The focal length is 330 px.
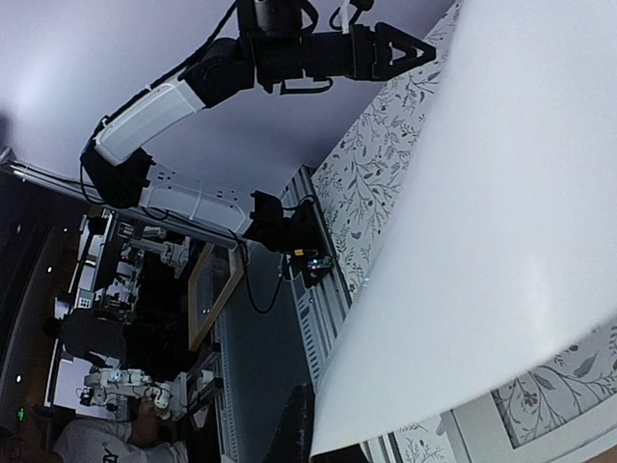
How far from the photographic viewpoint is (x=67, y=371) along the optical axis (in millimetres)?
2453

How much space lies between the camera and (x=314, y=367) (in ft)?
1.746

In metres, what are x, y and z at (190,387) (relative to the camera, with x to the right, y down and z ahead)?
(-0.399, 0.523, 0.958)

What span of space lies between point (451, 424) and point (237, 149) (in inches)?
26.65

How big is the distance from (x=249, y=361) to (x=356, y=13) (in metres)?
0.720

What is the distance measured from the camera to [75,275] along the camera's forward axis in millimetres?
3245

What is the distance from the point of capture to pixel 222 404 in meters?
0.779

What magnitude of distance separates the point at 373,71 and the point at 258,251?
2.011 feet

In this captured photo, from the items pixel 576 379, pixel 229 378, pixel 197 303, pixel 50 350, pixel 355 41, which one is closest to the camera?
pixel 576 379

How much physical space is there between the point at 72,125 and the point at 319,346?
0.706 meters

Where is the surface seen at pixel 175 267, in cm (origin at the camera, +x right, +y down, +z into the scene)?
(-62.1, 17.6, 142.8)

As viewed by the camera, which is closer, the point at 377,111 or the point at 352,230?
the point at 352,230

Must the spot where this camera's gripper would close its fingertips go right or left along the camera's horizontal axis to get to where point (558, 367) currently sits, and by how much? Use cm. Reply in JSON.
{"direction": "right", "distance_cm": 23.9}

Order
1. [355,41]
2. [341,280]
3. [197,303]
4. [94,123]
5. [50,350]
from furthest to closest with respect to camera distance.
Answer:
1. [50,350]
2. [197,303]
3. [94,123]
4. [341,280]
5. [355,41]

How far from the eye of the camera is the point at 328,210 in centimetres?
65.1

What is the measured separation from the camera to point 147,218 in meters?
0.753

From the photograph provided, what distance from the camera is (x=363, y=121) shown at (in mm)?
644

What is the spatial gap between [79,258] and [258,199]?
13.182 ft

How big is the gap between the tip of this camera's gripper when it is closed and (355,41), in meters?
0.338

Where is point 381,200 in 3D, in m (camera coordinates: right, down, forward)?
(0.116, -0.048, 0.531)

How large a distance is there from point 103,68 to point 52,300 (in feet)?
11.624

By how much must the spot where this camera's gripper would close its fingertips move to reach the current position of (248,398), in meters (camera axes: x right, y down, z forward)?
(-0.145, 0.337, 0.587)

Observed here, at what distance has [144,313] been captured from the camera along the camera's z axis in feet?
10.097

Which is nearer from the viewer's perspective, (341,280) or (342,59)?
(342,59)

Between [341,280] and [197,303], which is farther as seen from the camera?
[197,303]

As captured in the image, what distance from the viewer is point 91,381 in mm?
786

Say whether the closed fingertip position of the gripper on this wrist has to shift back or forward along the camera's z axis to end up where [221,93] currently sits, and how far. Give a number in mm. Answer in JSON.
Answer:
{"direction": "forward", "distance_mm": 260}
